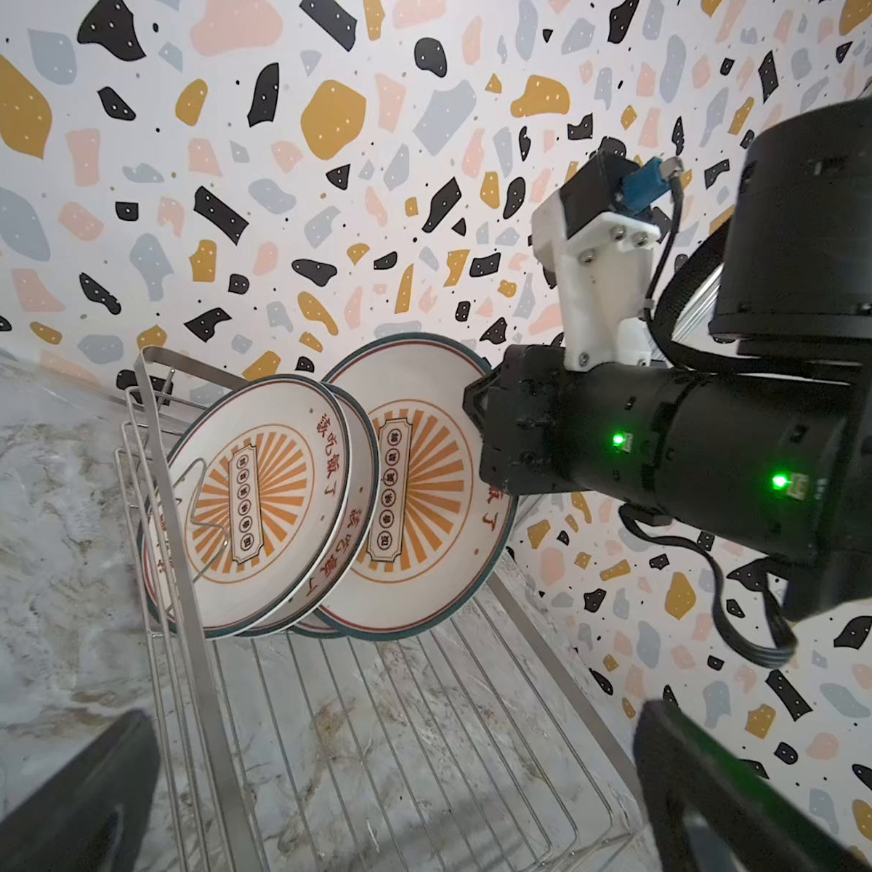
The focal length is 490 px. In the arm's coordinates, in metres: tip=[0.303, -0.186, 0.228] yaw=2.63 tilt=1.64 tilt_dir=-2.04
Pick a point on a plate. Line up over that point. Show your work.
Plate: pixel (439, 525)
Going straight down, the gripper lands: below the image
Gap right in the image ≈ 0.076 m
Gap up in the image ≈ 0.225 m
Image right, in the arm's axes = (cos(yaw), sin(yaw)) = (cos(2.63), sin(2.63)) = (-0.872, 0.490)
Image up, in the arm's axes = (-sin(yaw), cos(yaw)) = (-0.490, -0.872)
Move = gap right · image right + gap up · image up = 0.076 · (-0.872, 0.490) + 0.225 · (-0.490, -0.872) = (-0.177, -0.159) m
Target = tip + move = (0.303, -0.186) + (-0.177, -0.159) = (0.126, -0.345) m
Distance to move = √((-0.177)² + (-0.159)²) = 0.238 m
Lined up before the move (within 0.02 m)? 0.238 ≥ 0.02, so no
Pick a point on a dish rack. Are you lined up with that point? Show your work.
Dish rack: pixel (425, 752)
Going straight down, the gripper lands: below the image
Gap right in the image ≈ 0.182 m
Gap up in the image ≈ 0.216 m
Image right, in the arm's axes = (cos(yaw), sin(yaw)) = (cos(2.63), sin(2.63)) = (-0.872, 0.490)
Image up, in the arm's axes = (-sin(yaw), cos(yaw)) = (-0.490, -0.872)
Move = gap right · image right + gap up · image up = 0.182 · (-0.872, 0.490) + 0.216 · (-0.490, -0.872) = (-0.265, -0.099) m
Target = tip + move = (0.303, -0.186) + (-0.265, -0.099) = (0.038, -0.285) m
Distance to move = √((-0.265)² + (-0.099)²) = 0.283 m
Lined up (within 0.02 m)? 0.283 ≥ 0.02, so no
